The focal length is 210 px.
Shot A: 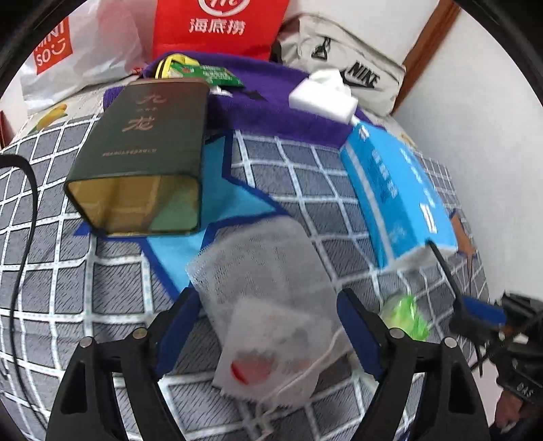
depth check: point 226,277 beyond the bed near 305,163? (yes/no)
No

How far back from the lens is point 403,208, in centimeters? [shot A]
Approximately 14.0 centimeters

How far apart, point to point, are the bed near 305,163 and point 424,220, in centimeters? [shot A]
Approximately 12.9 centimeters

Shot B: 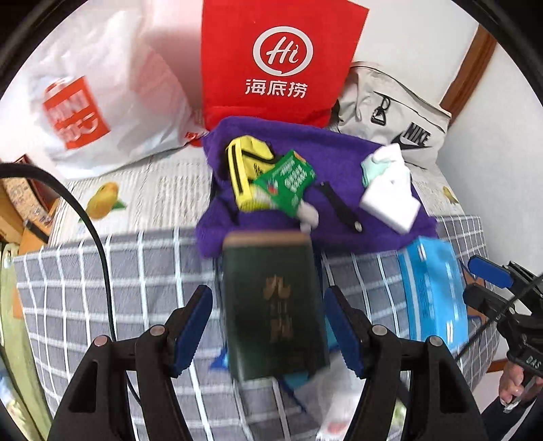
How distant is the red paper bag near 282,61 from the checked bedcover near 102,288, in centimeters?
Approximately 37.4 centimeters

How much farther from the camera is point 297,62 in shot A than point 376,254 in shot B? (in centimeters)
4.7 centimeters

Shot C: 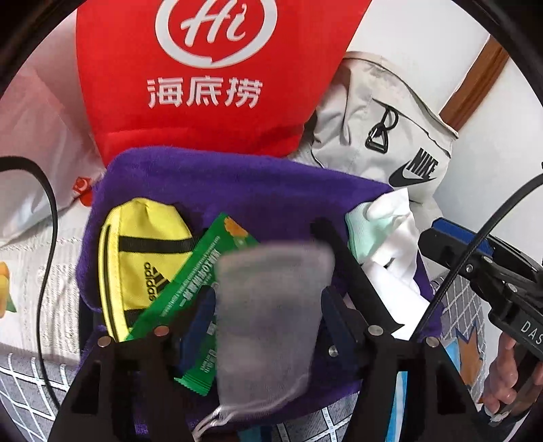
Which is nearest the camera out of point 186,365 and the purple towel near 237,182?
Point 186,365

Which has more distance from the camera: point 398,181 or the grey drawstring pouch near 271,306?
Point 398,181

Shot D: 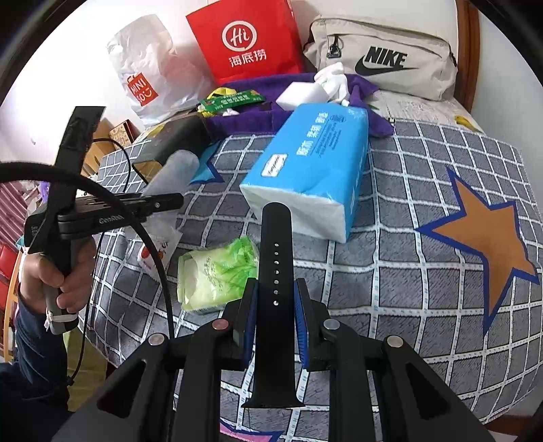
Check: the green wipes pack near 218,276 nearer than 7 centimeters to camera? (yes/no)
No

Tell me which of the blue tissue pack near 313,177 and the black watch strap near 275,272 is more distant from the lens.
The blue tissue pack

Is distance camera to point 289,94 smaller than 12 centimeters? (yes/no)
No

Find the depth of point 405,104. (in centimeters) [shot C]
Approximately 18.4 centimeters

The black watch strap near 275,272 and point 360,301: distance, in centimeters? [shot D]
Approximately 7.5 centimeters

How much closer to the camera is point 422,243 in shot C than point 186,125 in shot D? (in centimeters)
15.9 centimeters

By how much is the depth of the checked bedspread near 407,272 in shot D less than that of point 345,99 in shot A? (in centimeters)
7.5 centimeters

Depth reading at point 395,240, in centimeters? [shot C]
Approximately 18.0 centimeters

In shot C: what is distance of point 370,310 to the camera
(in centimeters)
Approximately 13.9 centimeters

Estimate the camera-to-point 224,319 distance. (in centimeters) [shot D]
Approximately 8.2 centimeters

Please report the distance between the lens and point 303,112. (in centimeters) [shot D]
Approximately 21.1 centimeters

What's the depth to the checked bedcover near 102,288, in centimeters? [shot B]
Approximately 17.3 centimeters

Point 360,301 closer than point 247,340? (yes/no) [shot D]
No

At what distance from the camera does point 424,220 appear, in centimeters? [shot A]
Approximately 13.3 centimeters

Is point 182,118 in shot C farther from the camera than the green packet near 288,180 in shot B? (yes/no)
No

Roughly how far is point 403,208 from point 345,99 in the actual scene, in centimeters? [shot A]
Approximately 17.0 centimeters

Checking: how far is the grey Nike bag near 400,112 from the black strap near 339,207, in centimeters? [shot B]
Approximately 26.1 centimeters

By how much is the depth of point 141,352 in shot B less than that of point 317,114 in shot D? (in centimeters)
14.3 centimeters

